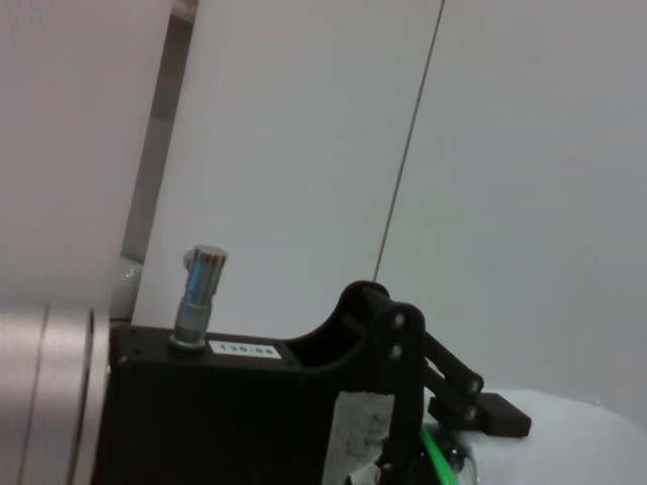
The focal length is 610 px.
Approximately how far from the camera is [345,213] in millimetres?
625

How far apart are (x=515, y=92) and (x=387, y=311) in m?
0.40

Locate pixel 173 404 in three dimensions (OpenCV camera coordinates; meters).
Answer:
(-0.034, 0.035, 0.133)

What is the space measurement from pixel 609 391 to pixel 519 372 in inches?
2.65

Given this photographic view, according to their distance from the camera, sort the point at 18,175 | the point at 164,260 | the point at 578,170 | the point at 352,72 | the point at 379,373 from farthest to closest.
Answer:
the point at 164,260 > the point at 18,175 > the point at 352,72 > the point at 578,170 > the point at 379,373

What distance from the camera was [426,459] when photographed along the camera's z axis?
170mm

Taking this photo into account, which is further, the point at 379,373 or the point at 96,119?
the point at 96,119

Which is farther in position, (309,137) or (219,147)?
(219,147)

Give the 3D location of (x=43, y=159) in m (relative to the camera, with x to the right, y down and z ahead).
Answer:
(-0.354, -0.105, 0.763)

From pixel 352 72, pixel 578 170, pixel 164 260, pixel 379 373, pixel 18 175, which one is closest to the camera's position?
pixel 379 373

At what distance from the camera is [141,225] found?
88.1 centimetres

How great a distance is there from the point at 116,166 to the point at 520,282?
0.57 meters

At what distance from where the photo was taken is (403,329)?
0.15 meters

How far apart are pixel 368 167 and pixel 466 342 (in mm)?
199

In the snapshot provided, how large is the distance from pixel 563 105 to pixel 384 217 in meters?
0.19

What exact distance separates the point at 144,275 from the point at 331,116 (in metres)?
0.41

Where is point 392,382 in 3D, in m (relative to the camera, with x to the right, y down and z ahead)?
(0.016, 0.035, 0.154)

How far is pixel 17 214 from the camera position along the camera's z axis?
76.1 centimetres

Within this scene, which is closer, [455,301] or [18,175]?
[455,301]

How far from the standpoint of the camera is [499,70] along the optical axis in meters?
0.51

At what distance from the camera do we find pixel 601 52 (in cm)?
45.6

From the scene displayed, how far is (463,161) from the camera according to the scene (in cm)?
53.0

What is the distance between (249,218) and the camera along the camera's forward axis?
73.4 cm
